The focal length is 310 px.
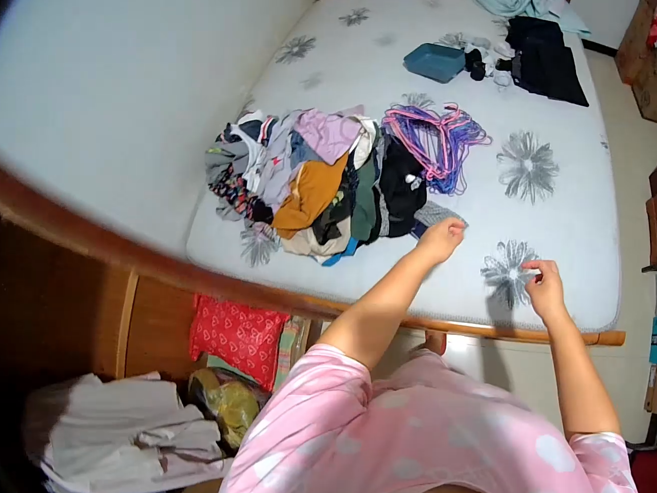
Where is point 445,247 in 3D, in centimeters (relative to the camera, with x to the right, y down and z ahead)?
(20.2, 0.1, 50.7)

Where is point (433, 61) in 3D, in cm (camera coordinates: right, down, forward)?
(44.2, -88.6, 120.7)

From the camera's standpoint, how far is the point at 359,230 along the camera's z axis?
37.68 inches

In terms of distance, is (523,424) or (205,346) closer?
(523,424)

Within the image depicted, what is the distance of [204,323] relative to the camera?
1348mm

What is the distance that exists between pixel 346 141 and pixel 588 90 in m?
1.167

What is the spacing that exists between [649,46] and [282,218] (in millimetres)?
2468

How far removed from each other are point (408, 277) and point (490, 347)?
1053mm

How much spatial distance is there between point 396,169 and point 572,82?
97.0cm

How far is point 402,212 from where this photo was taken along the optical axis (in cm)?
96.7

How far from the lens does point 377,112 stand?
118.7 cm

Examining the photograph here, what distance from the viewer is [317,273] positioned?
3.574ft

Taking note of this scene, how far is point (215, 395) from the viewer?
1.235 metres

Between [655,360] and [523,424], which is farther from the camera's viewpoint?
[655,360]

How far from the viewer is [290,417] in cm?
26.7

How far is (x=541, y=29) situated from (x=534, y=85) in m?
0.426

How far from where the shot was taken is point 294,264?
43.85 inches

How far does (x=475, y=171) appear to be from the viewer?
0.985 meters

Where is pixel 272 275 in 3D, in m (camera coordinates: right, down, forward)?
(-0.216, 0.109, 1.163)

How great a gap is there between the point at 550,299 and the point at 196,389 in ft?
4.872
